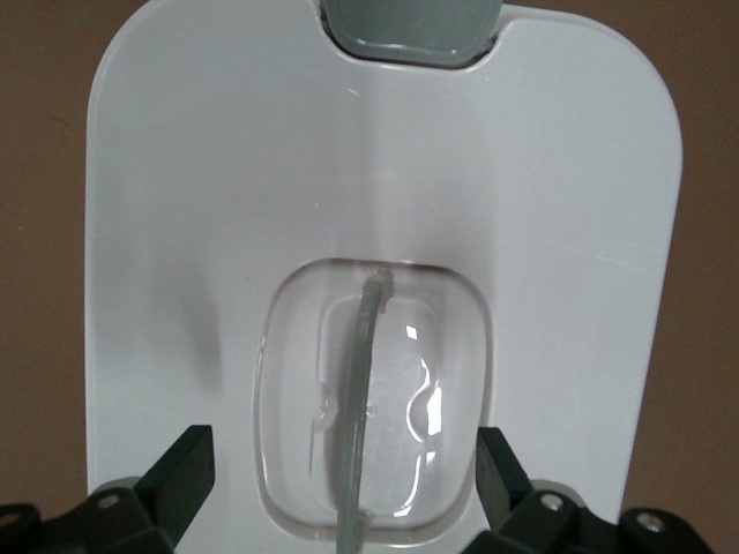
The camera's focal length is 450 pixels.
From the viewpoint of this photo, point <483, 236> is 177 mm away.
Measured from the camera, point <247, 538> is 194 mm away.
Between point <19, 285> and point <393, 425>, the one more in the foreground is point <393, 425>.
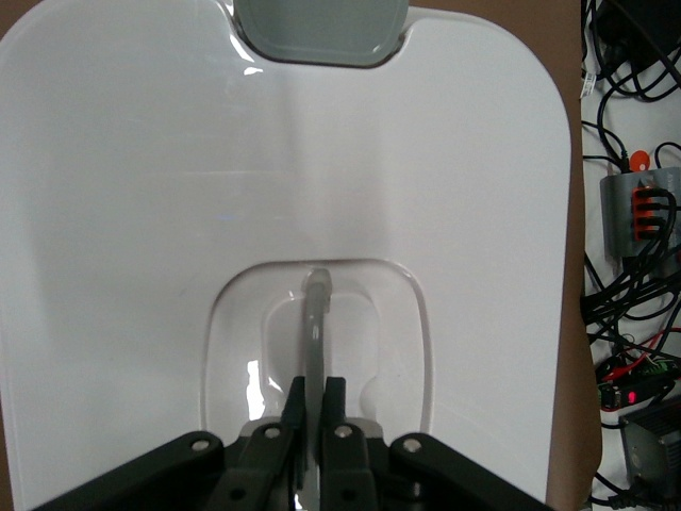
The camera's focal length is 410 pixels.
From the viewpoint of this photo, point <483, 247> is 176 mm away.
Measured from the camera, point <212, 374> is 166 mm away.
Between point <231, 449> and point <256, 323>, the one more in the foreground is point <231, 449>.
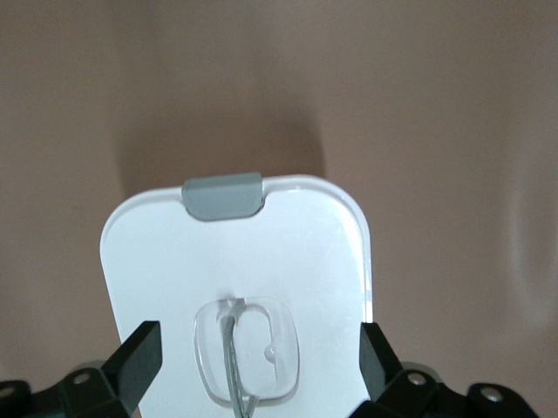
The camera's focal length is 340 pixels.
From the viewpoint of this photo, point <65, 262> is 452 mm away.
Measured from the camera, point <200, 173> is 423 mm away.
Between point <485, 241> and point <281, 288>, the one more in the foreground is point <281, 288>.
